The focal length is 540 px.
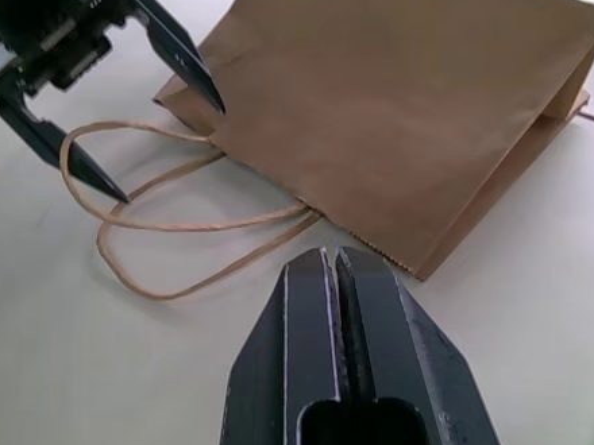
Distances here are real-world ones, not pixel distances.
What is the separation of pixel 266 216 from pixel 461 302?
3.92 inches

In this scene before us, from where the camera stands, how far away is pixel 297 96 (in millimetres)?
291

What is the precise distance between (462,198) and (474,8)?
0.098 metres

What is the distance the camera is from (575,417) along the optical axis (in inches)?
7.66

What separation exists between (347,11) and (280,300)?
0.824ft

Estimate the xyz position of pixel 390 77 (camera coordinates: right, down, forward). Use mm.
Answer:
(48, -74, 272)

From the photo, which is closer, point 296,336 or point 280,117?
point 296,336

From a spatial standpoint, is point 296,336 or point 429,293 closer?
point 296,336

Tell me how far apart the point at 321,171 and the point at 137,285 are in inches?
4.10

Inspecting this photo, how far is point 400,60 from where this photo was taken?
27.2 cm

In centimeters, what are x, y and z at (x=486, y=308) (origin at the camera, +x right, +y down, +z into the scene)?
(7.9, 3.6, 22.3)

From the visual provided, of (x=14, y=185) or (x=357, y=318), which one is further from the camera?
(x=14, y=185)

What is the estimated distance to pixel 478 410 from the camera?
6.2 cm

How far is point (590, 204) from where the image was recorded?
0.252 metres

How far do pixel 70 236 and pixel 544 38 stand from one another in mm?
247

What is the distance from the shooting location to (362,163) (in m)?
0.260

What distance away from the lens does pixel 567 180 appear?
262mm

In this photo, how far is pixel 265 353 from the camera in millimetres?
70

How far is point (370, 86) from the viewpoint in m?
0.275

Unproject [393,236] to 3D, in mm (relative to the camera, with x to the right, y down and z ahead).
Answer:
(43, 6, 240)

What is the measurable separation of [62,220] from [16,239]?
0.025 meters
